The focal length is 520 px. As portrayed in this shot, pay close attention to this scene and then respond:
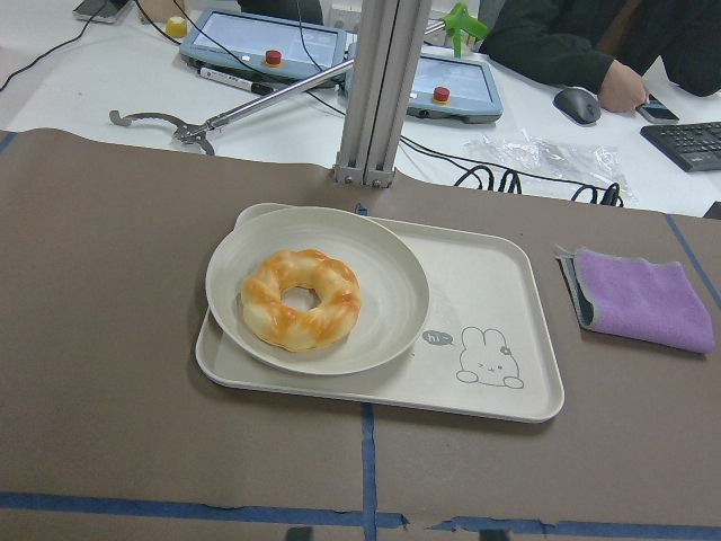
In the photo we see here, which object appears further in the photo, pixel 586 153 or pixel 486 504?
pixel 586 153

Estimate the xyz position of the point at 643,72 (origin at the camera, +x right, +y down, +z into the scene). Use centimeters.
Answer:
(70.9, -50.4, 131.0)

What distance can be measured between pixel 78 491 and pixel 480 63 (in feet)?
3.480

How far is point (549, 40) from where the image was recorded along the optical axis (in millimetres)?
1117

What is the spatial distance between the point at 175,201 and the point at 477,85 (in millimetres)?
710

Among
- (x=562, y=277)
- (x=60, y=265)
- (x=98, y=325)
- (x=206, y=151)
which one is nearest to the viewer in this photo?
(x=98, y=325)

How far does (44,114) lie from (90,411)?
615 millimetres

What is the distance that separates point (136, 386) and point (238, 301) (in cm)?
10.4

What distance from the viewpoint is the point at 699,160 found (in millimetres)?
984

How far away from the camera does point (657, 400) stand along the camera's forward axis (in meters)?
0.467

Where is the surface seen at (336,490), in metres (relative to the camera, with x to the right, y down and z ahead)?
(-0.017, 0.152, 0.366)

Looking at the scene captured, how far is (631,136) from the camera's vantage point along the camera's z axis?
1.043 metres

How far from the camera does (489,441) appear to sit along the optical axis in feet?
1.355

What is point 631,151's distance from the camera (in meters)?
1.001

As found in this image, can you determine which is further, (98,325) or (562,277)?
(562,277)

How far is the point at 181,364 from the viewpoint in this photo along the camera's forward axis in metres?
0.416

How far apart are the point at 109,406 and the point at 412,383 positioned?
9.17 inches

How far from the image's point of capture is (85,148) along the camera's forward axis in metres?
0.589

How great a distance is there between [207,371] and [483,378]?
0.754ft

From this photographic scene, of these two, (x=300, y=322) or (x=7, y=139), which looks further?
(x=7, y=139)

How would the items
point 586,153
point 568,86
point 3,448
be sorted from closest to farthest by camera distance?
point 3,448
point 586,153
point 568,86

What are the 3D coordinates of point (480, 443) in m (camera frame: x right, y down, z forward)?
(0.093, 0.133, 0.410)

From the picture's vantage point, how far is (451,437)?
0.409 meters
